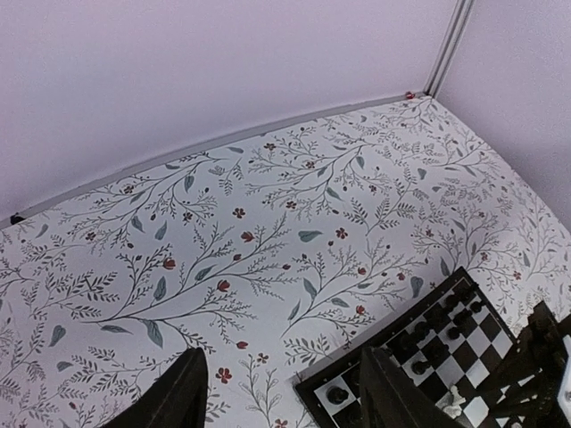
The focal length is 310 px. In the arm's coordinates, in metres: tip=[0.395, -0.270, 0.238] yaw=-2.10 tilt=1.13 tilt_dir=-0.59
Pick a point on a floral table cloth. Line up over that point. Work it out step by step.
Floral table cloth: at (260, 250)
Spot straight below the gripper: (256, 399)
Error right in the picture ≈ 0.000 m
Error up in the picture ≈ 0.181 m
Picture right, in the arm's axes = (cos(yaw), sin(yaw)) = (cos(-2.10), sin(-2.10)) = (-0.505, -0.863)
Picture up, in the arm's axes = (-sin(yaw), cos(yaw)) = (0.863, -0.505)
Move = error right × picture right + error up × picture up = 0.000 × (-0.505, -0.863) + 0.181 × (0.863, -0.505) = (0.156, -0.091) m
Goal = tip + move = (0.395, -0.270) + (0.156, -0.091) = (0.551, -0.361) m
Distance to move = √(0.156² + (-0.091)²) = 0.181 m
Lined up to begin with (within 0.02 m)? 0.181 ≥ 0.02, so no
